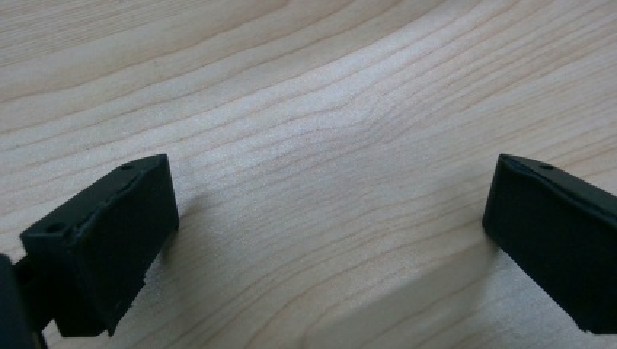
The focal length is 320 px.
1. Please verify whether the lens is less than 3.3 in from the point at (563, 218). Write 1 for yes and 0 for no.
1
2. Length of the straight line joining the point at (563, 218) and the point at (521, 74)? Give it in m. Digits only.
0.08
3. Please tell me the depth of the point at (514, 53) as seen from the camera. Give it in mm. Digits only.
122
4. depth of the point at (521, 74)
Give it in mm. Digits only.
118
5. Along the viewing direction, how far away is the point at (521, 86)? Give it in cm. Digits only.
12
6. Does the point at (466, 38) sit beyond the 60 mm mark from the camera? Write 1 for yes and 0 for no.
1
